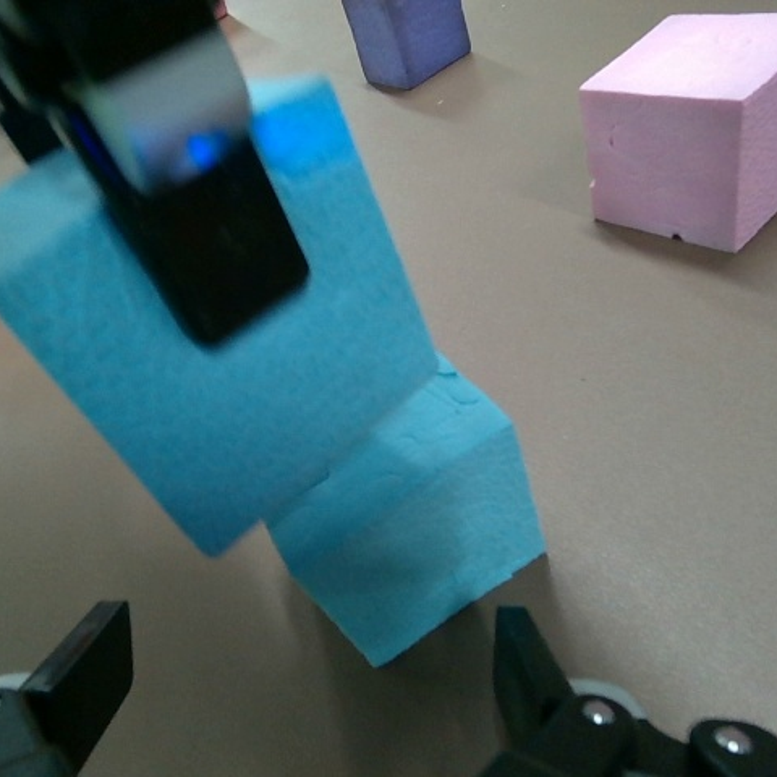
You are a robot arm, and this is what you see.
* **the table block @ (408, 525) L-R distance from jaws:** 2.2 cm to the right.
